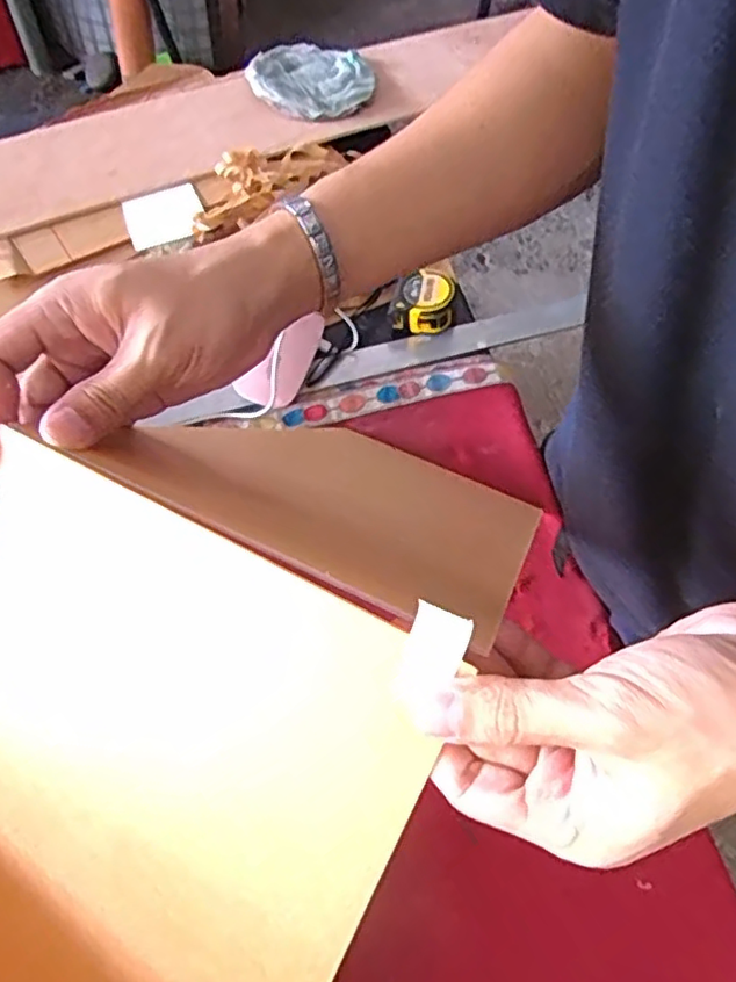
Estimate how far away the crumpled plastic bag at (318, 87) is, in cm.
92.9
